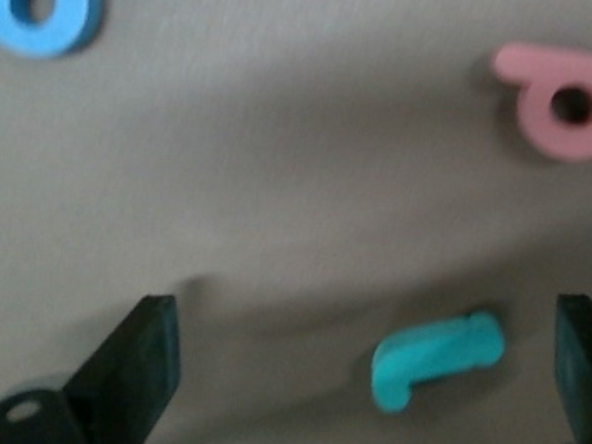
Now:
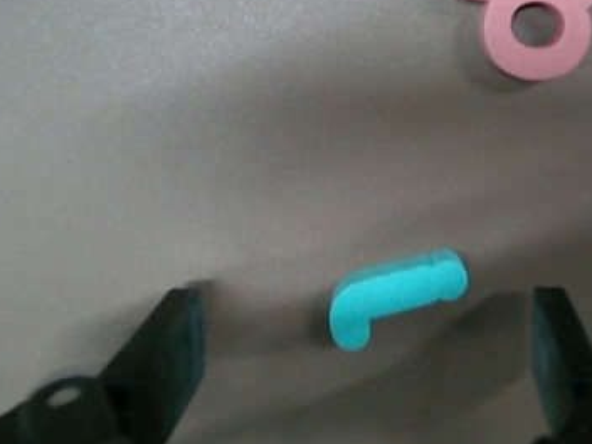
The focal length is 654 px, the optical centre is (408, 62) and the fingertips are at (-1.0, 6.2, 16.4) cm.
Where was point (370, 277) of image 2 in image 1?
[412, 340]
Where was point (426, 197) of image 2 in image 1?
[458, 248]
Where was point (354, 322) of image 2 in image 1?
[394, 384]
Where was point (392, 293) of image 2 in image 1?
[431, 356]
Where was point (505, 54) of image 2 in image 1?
[543, 134]
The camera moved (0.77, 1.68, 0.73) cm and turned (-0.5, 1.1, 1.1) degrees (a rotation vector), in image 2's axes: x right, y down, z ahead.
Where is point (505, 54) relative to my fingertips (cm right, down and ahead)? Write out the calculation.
Same point in image 1: (543, 134)
Lens distortion: small
Without the rotation = (543, 134) rotated by (0.5, -1.1, -1.1) degrees = (531, 125)
Shift in y = 125 − 54 = 71 px
Pixels from centre = 125 − 62 = 63 px
Depth = (focal length × move down − pixels from centre × move ahead) / shift = (654 × 1.68 − 63 × 0.73) / 71 = (1098.72 − 45.99) / 71 = 1052.73 / 71 = 14.8 cm
Right of the camera = (x − centre x) × depth / focal length = (505 − 408) × 14.8 / 654 = 2.2 cm
Down from the camera = (y − centre y) × depth / focal length = (54 − 62) × 14.8 / 654 = -0.2 cm
From the fingertips = (right, down, depth) − fingertips = (2.2, -0.2, 14.8) − (-1.0, 6.2, 16.4) = (3.2, -6.4, -1.6) cm
Between the fingers? no
